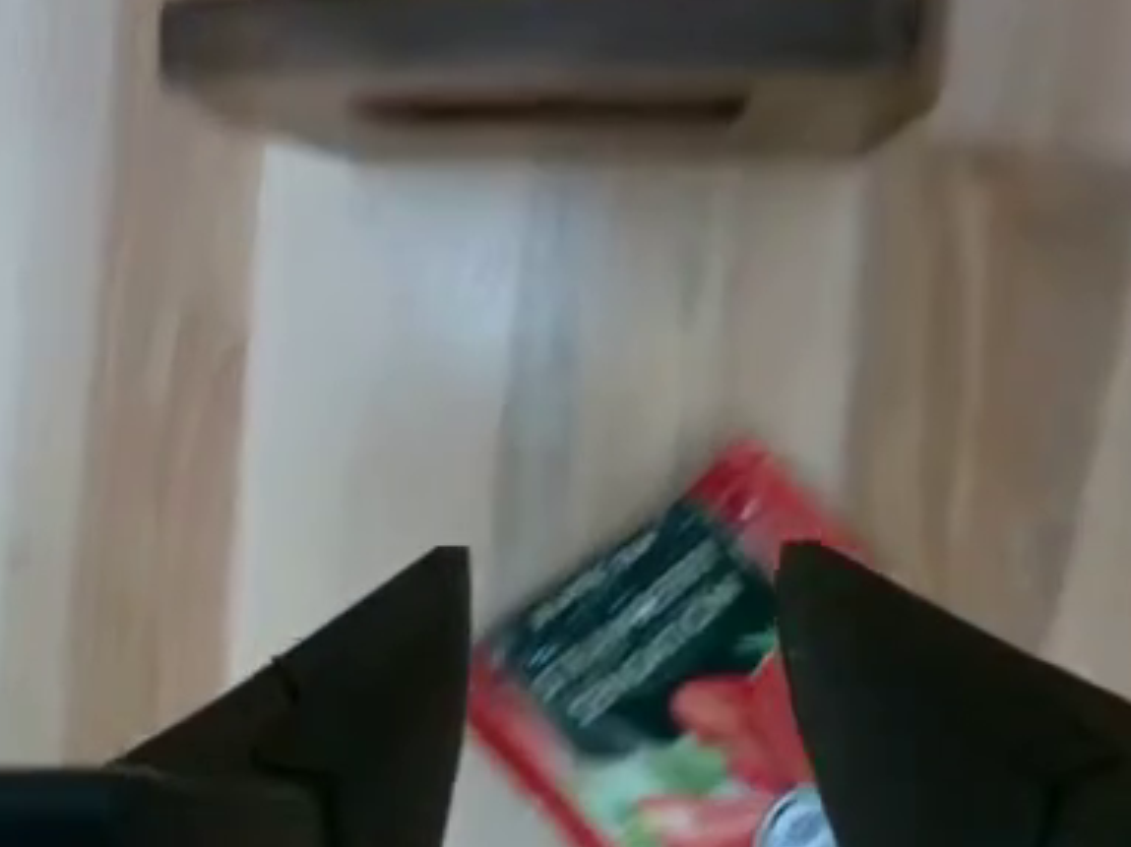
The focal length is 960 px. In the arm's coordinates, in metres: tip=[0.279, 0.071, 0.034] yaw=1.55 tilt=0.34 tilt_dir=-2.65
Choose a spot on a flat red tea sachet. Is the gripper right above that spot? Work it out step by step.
Flat red tea sachet: pixel (710, 718)
Spot straight below the gripper: (653, 537)
Gap right in the picture ≈ 0.009 m
Gap up in the picture ≈ -0.028 m
Picture right, in the arm's axes = (cos(yaw), sin(yaw)) = (cos(1.55), sin(1.55)) = (0.021, 1.000)
Picture up, in the arm's axes = (-sin(yaw), cos(yaw)) = (-1.000, 0.021)
Move = gap right × picture right + gap up × picture up = 0.009 × (0.021, 1.000) + (-0.028) × (-1.000, 0.021) = (0.028, 0.008) m
New position = tip + move = (0.279, 0.071) + (0.028, 0.008) = (0.307, 0.079) m
Distance to move = √(0.028² + 0.008²) = 0.029 m
Lined up (within 0.02 m)? 0.029 ≥ 0.02, so no
